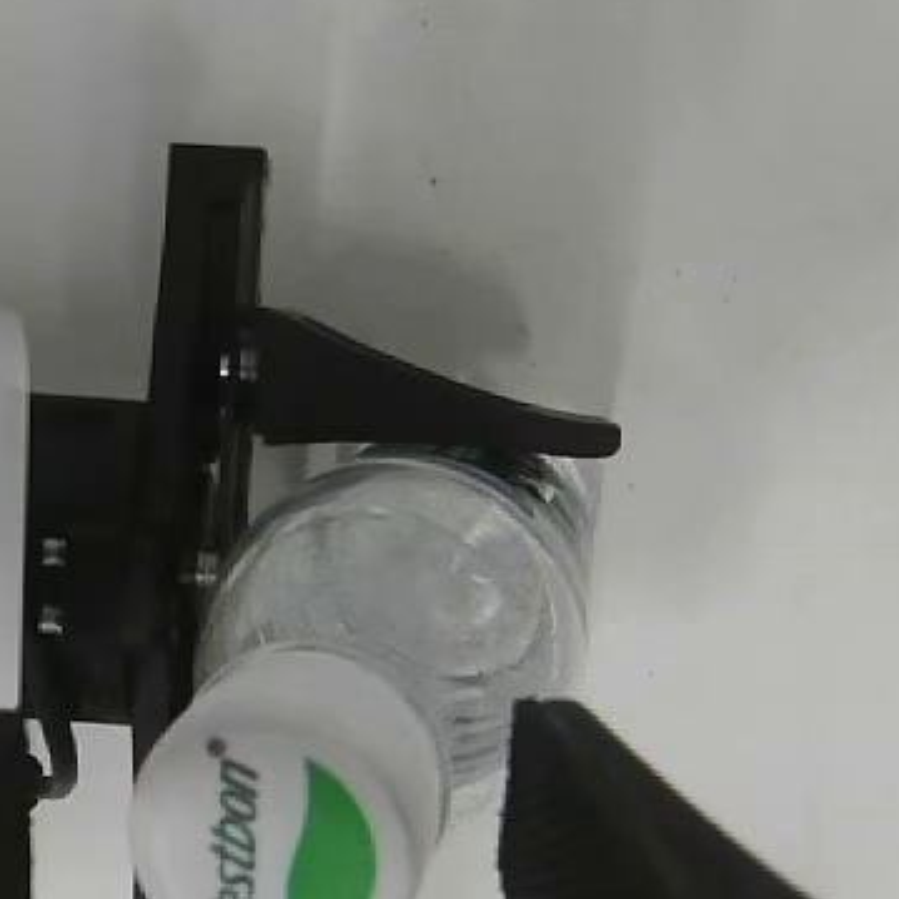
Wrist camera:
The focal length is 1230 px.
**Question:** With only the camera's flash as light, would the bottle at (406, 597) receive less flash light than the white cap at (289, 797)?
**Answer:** yes

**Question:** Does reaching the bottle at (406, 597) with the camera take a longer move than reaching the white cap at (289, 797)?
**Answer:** yes

